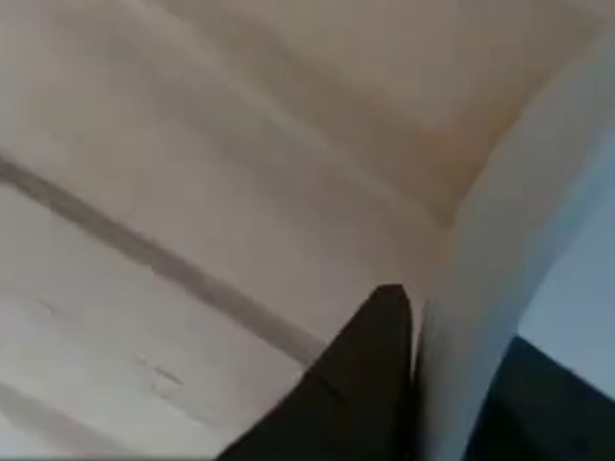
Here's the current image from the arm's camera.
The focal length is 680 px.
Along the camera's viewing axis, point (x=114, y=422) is 5.9 inches out.
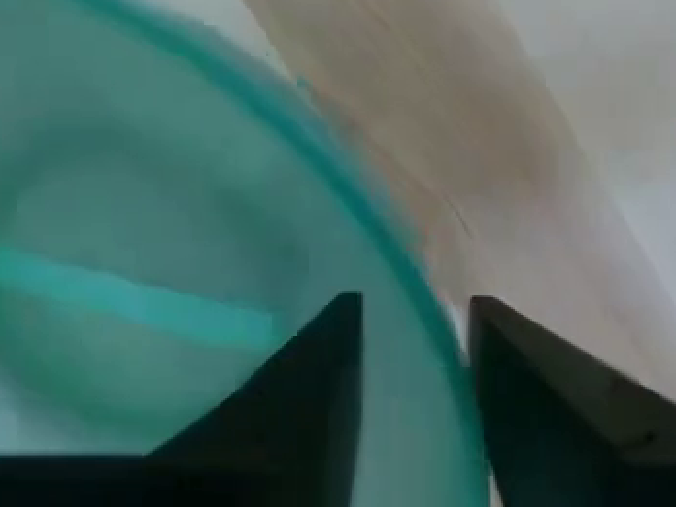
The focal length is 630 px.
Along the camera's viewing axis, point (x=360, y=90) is 5.4 inches out.
